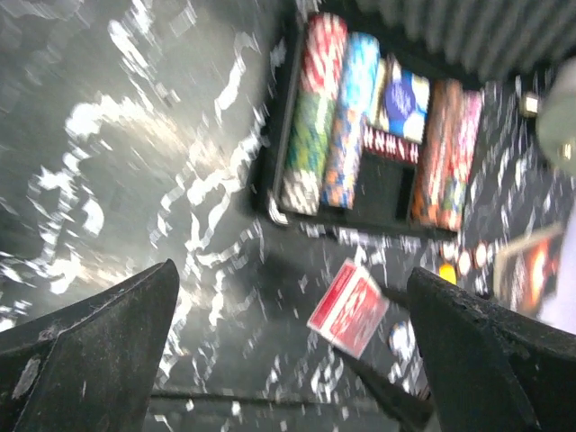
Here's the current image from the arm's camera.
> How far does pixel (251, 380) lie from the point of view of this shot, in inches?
16.6
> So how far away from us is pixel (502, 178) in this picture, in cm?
62.1
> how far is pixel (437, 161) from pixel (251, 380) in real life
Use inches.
13.0
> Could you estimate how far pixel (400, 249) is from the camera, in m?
0.517
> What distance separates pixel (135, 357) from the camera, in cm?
10.4
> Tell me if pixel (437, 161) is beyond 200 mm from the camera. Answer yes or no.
yes
